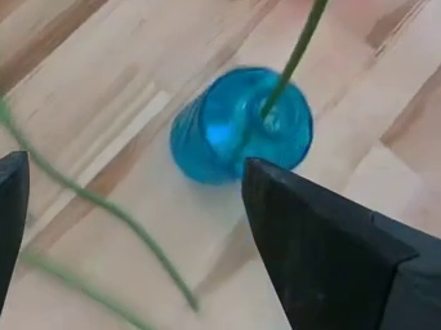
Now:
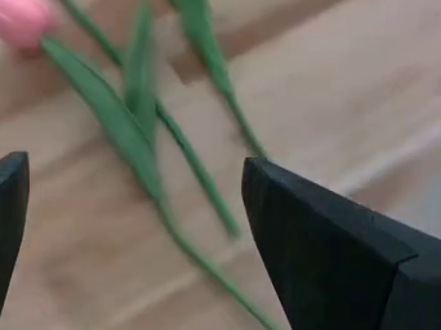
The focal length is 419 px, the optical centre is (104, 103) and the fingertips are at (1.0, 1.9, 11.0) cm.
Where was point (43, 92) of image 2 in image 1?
out of view
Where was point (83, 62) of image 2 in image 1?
out of view
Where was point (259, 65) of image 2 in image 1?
[27, 91]
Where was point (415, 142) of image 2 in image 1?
[140, 121]
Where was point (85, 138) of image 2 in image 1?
out of view
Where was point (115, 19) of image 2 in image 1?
out of view
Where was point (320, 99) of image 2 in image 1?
[74, 107]
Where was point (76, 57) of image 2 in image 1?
out of view
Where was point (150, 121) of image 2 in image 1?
out of view
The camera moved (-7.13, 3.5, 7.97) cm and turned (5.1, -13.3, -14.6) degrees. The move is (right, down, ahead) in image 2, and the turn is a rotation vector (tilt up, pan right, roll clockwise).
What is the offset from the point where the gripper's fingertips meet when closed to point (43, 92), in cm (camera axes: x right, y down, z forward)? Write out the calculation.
Same point in image 1: out of view, so can't triangulate
Depth by eye ≈ 24.0 cm
Right of the camera = (x - centre x) * depth / focal length = (43 - 104) * 24.0 / 419 = -3.5 cm
Down from the camera = (y - centre y) * depth / focal length = (92 - 103) * 24.0 / 419 = -0.6 cm
From the fingertips = (right, down, depth) - fingertips = (-3.5, -0.6, 24.0) - (1.0, 1.9, 11.0) = (-4.5, -2.5, 13.0) cm
Would the fingertips close on that exact spot? no
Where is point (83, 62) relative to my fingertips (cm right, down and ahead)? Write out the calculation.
Same point in image 1: out of view, so can't triangulate
Depth by eye ≈ 22.4 cm
Right of the camera = (x - centre x) * depth / focal length = (83 - 104) * 22.4 / 419 = -1.1 cm
Down from the camera = (y - centre y) * depth / focal length = (62 - 103) * 22.4 / 419 = -2.2 cm
From the fingertips = (right, down, depth) - fingertips = (-1.1, -2.2, 22.4) - (1.0, 1.9, 11.0) = (-2.1, -4.1, 11.4) cm
Would the fingertips close on that exact spot? no
